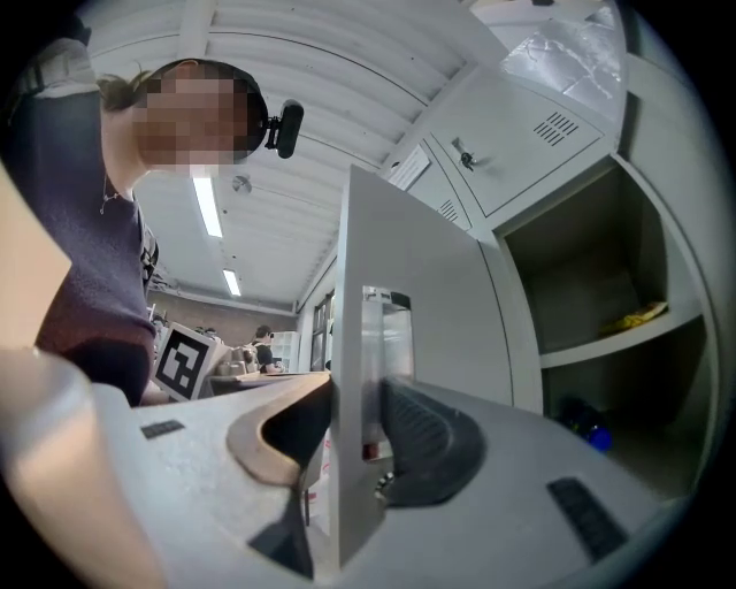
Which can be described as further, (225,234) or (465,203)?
(225,234)

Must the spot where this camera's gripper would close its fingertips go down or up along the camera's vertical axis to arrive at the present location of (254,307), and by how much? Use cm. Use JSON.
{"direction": "down", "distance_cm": 35.5}

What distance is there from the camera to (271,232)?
2284mm

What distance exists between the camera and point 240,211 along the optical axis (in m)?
1.853

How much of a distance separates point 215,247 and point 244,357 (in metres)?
3.373

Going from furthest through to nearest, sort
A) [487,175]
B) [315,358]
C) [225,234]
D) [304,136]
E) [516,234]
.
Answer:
1. [315,358]
2. [225,234]
3. [304,136]
4. [487,175]
5. [516,234]

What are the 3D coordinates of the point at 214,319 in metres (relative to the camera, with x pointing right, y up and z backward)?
(-3.774, -0.694, -3.671)

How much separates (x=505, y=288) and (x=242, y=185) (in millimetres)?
1806

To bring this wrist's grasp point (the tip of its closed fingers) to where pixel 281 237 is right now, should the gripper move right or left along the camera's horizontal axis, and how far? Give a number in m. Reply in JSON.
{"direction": "left", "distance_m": 1.178}

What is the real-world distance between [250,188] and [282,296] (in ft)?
11.610

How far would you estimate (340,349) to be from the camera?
4.12 inches

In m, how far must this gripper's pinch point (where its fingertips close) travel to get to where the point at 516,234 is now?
0.332

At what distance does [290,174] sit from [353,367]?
2.023 metres

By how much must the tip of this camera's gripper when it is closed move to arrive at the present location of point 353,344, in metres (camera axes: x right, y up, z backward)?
(0.002, 0.020, 0.000)

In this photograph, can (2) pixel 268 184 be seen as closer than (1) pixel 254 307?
Yes

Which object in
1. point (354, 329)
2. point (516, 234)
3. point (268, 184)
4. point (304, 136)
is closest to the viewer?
point (354, 329)

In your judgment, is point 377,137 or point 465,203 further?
point 377,137

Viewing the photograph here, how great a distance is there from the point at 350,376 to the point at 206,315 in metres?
5.330

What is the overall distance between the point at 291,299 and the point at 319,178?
3699 mm

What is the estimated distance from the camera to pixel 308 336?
3992 mm

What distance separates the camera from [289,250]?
267.9 centimetres

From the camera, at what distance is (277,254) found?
276.8cm

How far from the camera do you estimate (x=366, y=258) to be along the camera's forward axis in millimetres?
124

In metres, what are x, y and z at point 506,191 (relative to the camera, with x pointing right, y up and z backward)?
(0.247, 0.171, -0.219)

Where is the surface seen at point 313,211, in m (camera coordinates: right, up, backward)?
(-0.587, 1.005, -1.991)

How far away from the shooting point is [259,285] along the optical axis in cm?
379.5

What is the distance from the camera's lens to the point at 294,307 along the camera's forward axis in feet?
15.440
